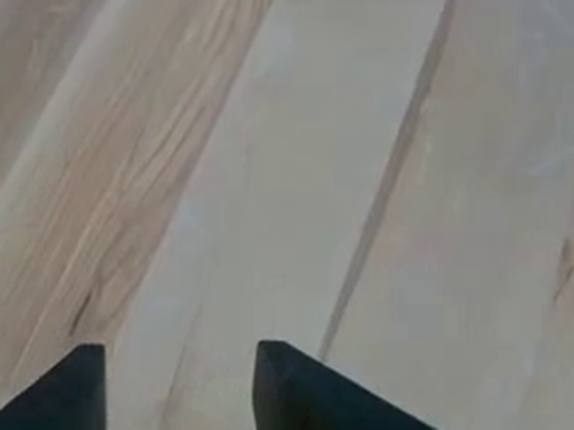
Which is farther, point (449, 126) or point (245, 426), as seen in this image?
point (449, 126)

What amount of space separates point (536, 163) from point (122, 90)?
0.345ft

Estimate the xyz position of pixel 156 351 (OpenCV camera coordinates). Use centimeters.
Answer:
(-3.0, 3.1, 16.7)

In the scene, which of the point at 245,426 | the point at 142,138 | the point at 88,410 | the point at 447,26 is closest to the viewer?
the point at 88,410

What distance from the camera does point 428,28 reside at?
214 millimetres

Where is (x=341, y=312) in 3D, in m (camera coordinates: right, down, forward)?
(0.012, 0.022, 0.177)

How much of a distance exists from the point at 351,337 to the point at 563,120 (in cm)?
8.0

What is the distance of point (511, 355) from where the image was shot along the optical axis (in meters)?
0.178

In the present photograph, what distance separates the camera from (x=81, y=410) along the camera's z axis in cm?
7.8

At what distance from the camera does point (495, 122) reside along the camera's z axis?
20.3 cm

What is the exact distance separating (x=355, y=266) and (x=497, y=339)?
3.5 centimetres

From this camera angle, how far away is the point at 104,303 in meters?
0.170

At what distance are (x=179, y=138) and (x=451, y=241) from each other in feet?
0.231

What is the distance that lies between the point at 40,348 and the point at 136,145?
0.058 metres

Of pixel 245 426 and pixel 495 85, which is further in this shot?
pixel 495 85

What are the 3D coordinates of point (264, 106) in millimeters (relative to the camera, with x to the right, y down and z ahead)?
(-7, -28, 198)

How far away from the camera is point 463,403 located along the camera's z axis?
0.172m

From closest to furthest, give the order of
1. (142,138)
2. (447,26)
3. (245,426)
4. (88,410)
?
(88,410), (245,426), (142,138), (447,26)

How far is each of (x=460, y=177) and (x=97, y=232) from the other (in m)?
0.090

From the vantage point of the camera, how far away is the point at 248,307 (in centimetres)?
17.4

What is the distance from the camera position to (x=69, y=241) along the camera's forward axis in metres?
0.175

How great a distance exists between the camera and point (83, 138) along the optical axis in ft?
0.616

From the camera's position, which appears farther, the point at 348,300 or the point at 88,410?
the point at 348,300
